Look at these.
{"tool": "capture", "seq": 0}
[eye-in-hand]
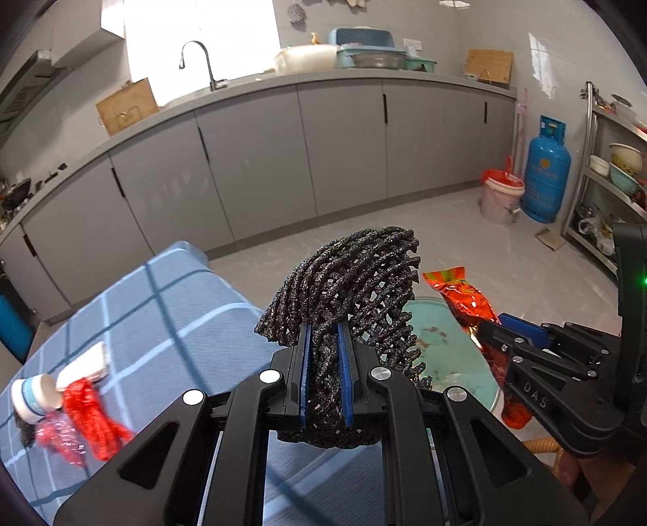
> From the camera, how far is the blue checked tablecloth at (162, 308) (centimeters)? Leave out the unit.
29.0
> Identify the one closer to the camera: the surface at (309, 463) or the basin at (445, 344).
surface at (309, 463)
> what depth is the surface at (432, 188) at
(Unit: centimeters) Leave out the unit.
138.3
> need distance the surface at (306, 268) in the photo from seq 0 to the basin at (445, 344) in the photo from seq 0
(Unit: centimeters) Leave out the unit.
37.1
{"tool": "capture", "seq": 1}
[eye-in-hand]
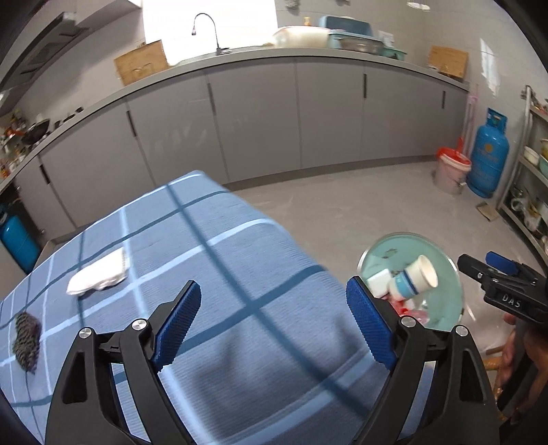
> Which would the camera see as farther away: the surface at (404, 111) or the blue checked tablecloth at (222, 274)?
surface at (404, 111)
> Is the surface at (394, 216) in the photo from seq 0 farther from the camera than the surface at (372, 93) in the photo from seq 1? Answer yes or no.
yes
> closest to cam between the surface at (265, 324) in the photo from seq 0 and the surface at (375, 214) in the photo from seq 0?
surface at (265, 324) in the photo from seq 0
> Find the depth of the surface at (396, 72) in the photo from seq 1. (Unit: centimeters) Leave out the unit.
86.9
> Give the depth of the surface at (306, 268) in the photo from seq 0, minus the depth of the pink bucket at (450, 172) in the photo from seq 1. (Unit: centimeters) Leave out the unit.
-81.7
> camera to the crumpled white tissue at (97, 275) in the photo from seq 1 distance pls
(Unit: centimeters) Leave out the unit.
20.6
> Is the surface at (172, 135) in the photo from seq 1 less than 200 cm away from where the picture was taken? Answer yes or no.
yes
